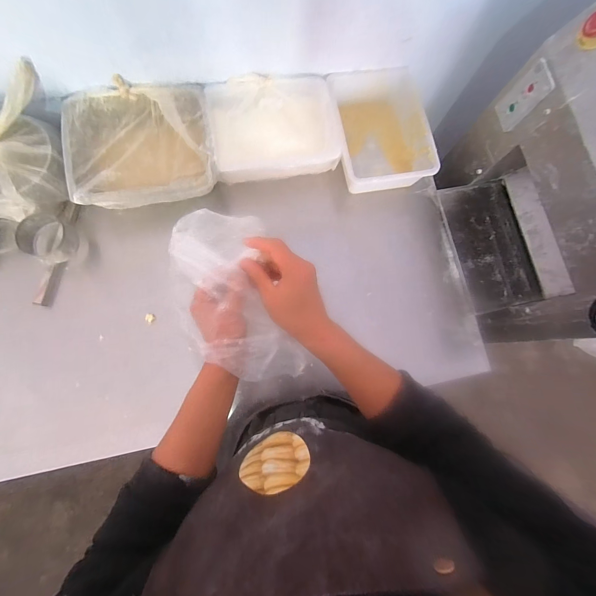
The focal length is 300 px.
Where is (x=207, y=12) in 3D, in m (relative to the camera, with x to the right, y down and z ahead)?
(-0.197, -0.621, 0.658)

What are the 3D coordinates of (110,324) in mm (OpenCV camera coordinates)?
(-452, 65, 730)

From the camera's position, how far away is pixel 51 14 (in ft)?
1.971

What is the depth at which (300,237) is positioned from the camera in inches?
30.52

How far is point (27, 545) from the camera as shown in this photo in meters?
1.365

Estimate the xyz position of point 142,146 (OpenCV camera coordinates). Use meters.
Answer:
(-0.358, -0.349, 0.698)

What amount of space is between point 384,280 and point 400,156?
342 mm

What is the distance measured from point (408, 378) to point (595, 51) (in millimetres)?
666

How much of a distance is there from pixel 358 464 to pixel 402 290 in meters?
0.545

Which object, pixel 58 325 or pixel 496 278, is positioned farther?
pixel 496 278

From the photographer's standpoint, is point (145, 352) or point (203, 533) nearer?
point (203, 533)

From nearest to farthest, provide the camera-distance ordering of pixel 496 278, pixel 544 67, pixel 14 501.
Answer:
pixel 544 67 → pixel 496 278 → pixel 14 501

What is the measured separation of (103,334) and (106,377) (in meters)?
0.101

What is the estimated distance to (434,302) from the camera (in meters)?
0.783

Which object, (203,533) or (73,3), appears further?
(73,3)

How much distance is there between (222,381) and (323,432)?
152mm

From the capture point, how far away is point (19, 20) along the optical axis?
1.952 feet

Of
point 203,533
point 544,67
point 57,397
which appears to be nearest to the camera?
point 203,533

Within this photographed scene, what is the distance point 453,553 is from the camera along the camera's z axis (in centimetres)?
21.2

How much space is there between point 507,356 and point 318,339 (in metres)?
1.841

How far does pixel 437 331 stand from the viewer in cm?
78.5

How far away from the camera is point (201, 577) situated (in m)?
0.232

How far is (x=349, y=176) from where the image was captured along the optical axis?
75.8 centimetres
